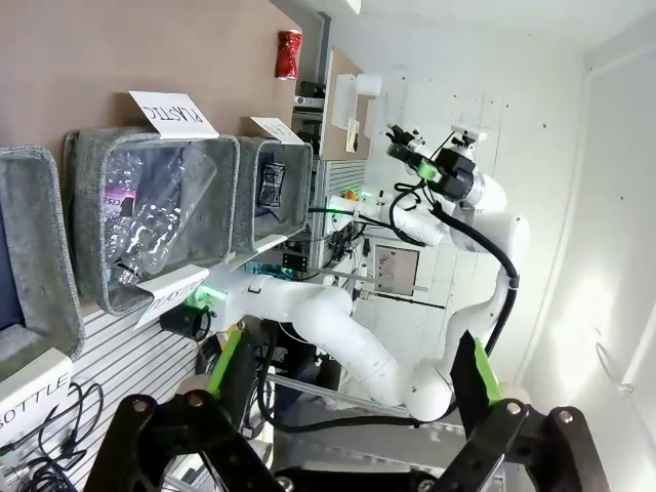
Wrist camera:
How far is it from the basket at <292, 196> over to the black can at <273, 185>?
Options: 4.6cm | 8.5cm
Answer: 8.5cm
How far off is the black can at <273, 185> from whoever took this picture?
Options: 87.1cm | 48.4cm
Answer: 87.1cm
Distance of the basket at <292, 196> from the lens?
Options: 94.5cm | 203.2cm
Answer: 94.5cm
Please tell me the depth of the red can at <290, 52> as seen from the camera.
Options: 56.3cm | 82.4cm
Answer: 82.4cm
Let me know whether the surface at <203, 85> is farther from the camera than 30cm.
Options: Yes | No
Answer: Yes
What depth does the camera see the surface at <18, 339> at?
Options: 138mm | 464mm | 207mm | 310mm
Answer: 310mm
